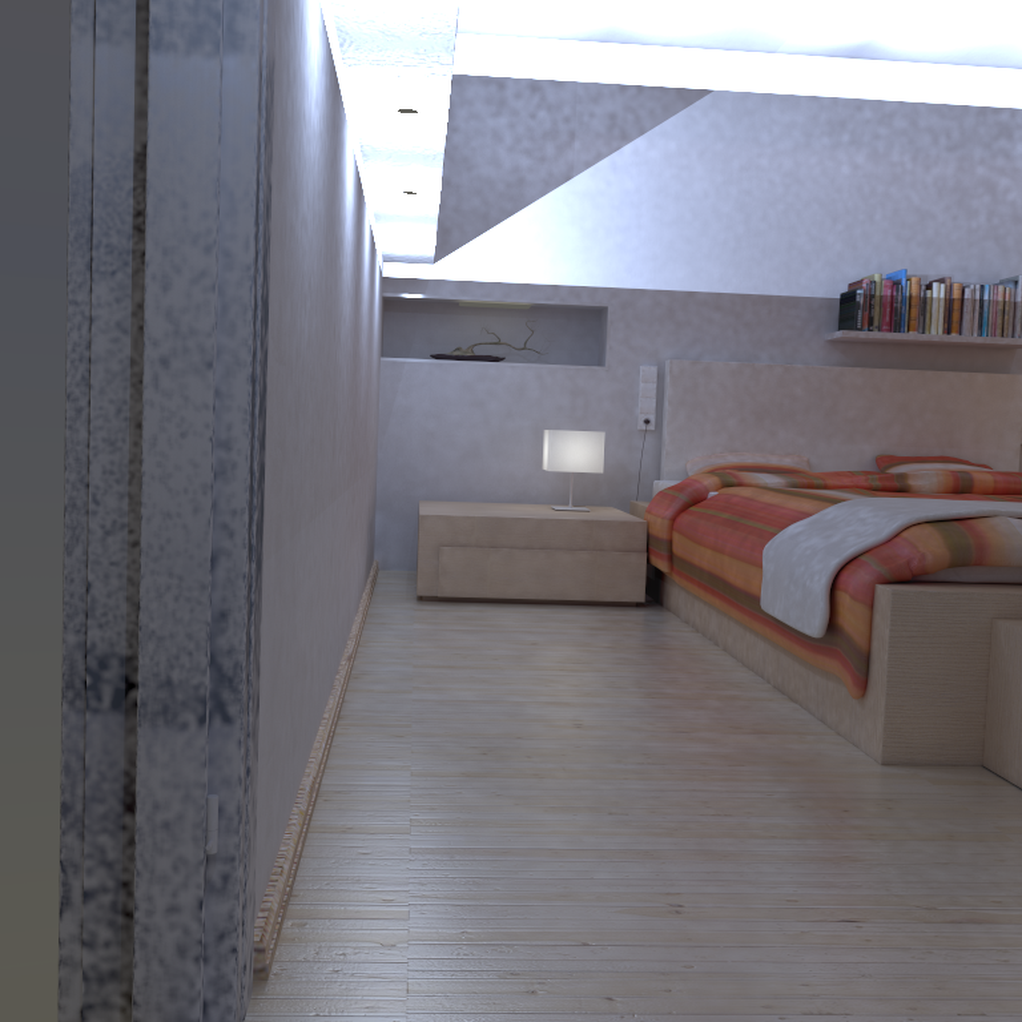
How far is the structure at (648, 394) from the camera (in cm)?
535.2
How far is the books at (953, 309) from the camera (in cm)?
531.6
